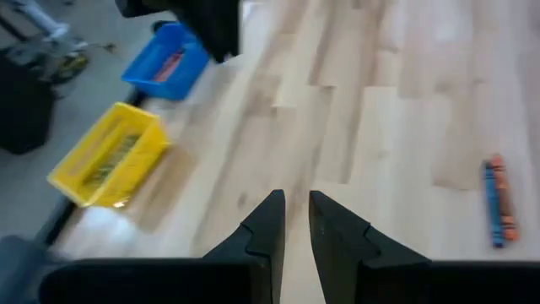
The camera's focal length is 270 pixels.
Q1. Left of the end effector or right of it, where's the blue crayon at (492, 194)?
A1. Right.

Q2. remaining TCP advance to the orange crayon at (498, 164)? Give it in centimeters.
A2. 16.7 cm.

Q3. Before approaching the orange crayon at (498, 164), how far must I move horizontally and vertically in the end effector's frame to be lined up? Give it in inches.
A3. Right by 8.9 in, down by 2.0 in.

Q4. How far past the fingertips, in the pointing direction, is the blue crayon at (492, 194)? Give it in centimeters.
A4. 14.4 cm.

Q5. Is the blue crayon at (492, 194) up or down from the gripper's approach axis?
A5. Down.

